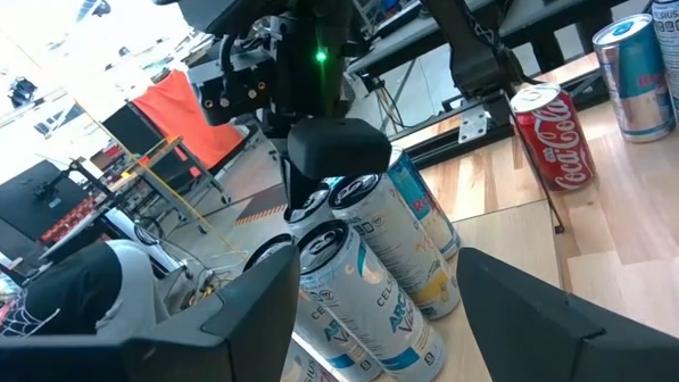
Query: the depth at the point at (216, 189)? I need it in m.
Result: 5.035 metres
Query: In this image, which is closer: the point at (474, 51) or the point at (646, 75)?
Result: The point at (646, 75)
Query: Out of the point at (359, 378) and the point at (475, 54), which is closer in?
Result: The point at (359, 378)
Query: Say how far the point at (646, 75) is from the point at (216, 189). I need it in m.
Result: 5.063 metres
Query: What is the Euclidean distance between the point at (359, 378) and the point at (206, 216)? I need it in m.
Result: 4.643 metres
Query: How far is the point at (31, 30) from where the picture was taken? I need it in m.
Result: 4.003 metres
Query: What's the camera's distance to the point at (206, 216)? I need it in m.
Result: 4.650 metres
